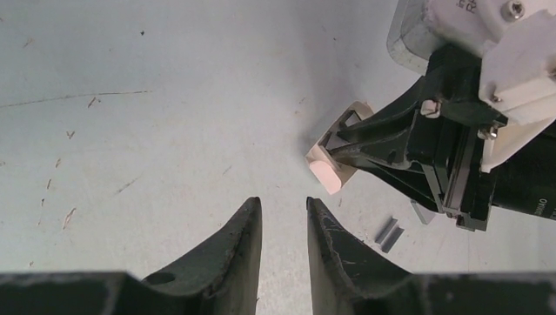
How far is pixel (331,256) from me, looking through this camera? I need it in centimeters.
8.6 cm.
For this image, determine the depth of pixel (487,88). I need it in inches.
3.2 in.
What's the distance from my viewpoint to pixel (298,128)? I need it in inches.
10.1 in.
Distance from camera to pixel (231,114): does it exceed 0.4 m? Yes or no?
No.
